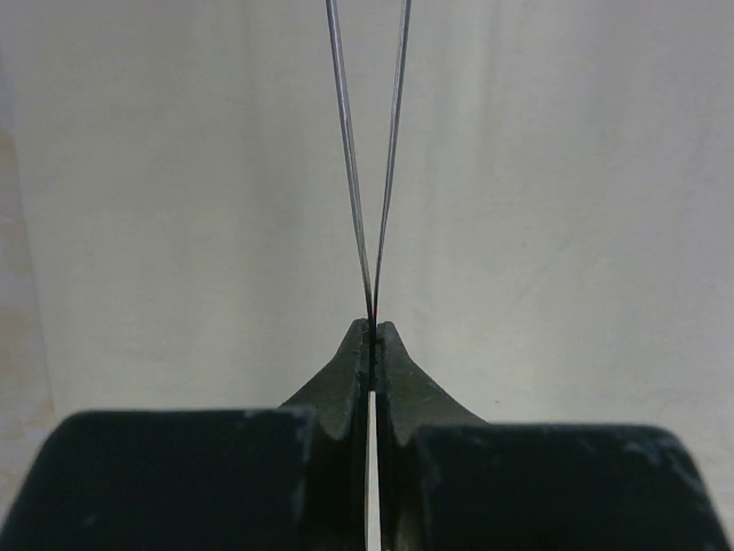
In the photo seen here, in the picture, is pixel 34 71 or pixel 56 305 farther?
pixel 56 305

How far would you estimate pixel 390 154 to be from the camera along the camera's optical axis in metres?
0.226

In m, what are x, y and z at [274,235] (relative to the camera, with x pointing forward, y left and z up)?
(0.239, 0.052, 0.021)

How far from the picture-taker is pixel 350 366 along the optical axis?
10.3 cm

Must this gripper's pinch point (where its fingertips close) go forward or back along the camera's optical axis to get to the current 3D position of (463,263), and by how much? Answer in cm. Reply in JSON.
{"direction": "forward", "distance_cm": 9.1}

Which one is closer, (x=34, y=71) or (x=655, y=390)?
(x=34, y=71)

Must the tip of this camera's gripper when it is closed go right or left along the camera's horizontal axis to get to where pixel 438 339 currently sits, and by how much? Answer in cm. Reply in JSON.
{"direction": "right", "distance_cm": 3.6}

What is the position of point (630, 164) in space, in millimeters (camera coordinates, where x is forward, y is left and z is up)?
(225, -131, 57)

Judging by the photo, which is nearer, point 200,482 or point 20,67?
point 200,482

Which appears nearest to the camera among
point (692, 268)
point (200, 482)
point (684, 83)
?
point (200, 482)

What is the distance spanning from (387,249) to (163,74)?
0.142 m

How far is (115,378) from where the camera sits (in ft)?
0.860

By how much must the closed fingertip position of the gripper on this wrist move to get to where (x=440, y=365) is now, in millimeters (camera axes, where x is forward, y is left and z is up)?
(105, -38, -32)

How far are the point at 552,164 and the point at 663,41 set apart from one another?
74 millimetres

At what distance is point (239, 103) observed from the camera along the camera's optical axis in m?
0.223

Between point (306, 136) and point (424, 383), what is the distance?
168 millimetres

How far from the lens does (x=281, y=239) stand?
0.785 feet

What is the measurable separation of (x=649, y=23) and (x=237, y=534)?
0.266 meters

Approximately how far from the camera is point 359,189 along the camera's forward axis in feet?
0.761

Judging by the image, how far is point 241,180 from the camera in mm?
232

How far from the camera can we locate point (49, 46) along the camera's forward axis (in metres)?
0.219

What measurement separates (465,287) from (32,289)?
0.796ft

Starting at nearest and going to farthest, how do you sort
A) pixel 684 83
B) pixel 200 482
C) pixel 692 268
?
1. pixel 200 482
2. pixel 684 83
3. pixel 692 268

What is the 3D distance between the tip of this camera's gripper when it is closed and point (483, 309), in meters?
0.114

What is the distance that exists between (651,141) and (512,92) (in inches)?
2.97

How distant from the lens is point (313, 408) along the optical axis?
0.080m

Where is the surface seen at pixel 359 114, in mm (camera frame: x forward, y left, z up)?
(223, 7, 81)
